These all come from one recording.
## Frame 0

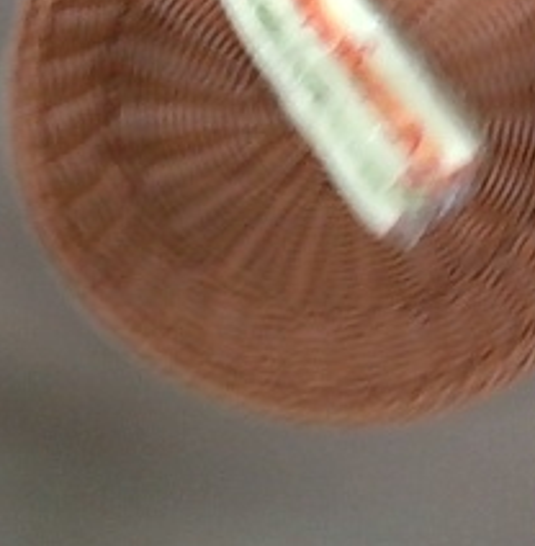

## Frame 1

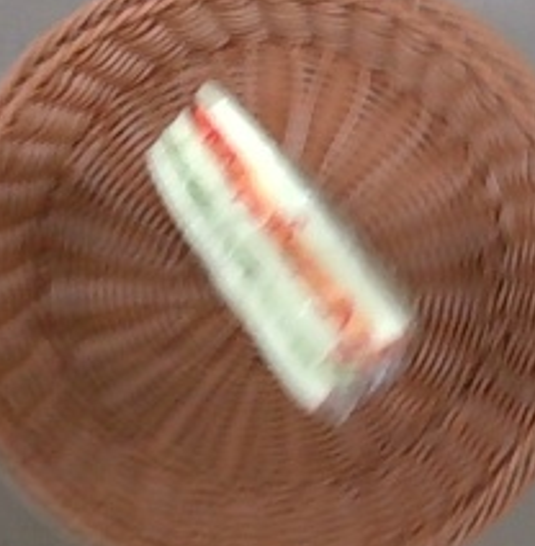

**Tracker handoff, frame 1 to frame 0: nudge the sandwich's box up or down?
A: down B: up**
B: up

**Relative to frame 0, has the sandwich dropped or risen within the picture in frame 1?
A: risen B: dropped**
B: dropped

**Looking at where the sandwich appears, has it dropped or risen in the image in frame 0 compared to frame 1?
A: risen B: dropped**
A: risen

